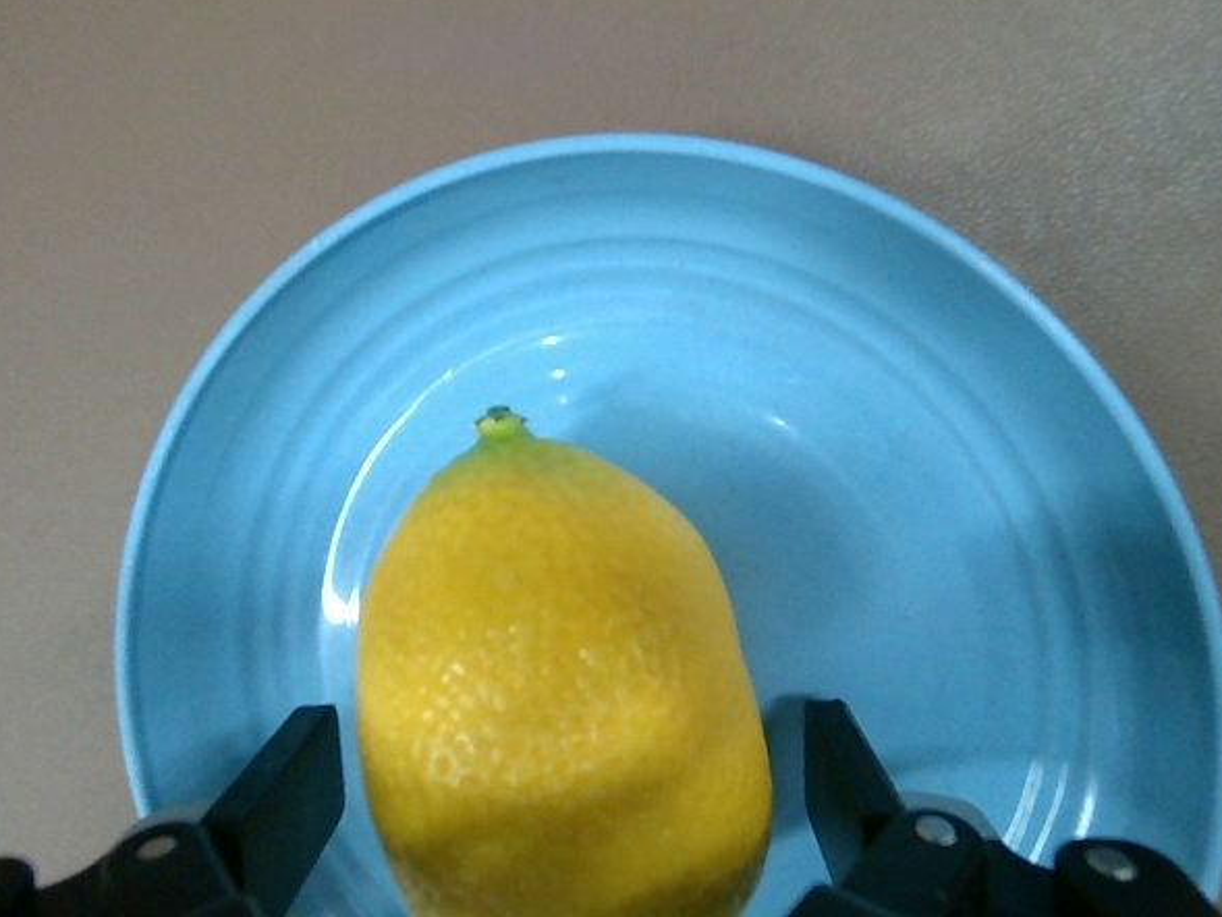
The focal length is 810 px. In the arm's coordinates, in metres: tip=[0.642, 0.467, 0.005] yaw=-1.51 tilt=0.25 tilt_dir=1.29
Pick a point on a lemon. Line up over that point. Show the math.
Lemon: at (565, 739)
Spot straight below the gripper: (574, 714)
Offset right in the picture ≈ 0.017 m
Offset up in the picture ≈ 0.022 m (as if seen from straight overhead; perspective puts the point's pixel below the landing spot)
Picture right, in the arm's axes = (cos(yaw), sin(yaw)) = (cos(-1.51), sin(-1.51)) = (0.061, -0.998)
Picture up, in the arm's axes = (-sin(yaw), cos(yaw)) = (0.998, 0.061)
Move = offset right * picture right + offset up * picture up = 0.017 * (0.061, -0.998) + 0.022 * (0.998, 0.061) = (0.023, -0.016) m
Goal = tip + move = (0.642, 0.467) + (0.023, -0.016) = (0.665, 0.451) m
Distance to move = sqrt(0.023^2 + (-0.016)^2) = 0.028 m
Lined up before moving (within 0.02 m)? 0.028 >= 0.02, so no
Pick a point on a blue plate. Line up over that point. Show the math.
Blue plate: at (942, 517)
Spot straight below the gripper: (574, 714)
Offset right in the picture ≈ 0.070 m
Offset up in the picture ≈ 0.043 m
Picture right, in the arm's axes = (cos(yaw), sin(yaw)) = (cos(-1.51), sin(-1.51)) = (0.061, -0.998)
Picture up, in the arm's axes = (-sin(yaw), cos(yaw)) = (0.998, 0.061)
Move = offset right * picture right + offset up * picture up = 0.070 * (0.061, -0.998) + 0.043 * (0.998, 0.061) = (0.047, -0.067) m
Goal = tip + move = (0.642, 0.467) + (0.047, -0.067) = (0.689, 0.400) m
Distance to move = sqrt(0.047^2 + (-0.067)^2) = 0.082 m
Lined up before moving (within 0.02 m)? 0.082 >= 0.02, so no
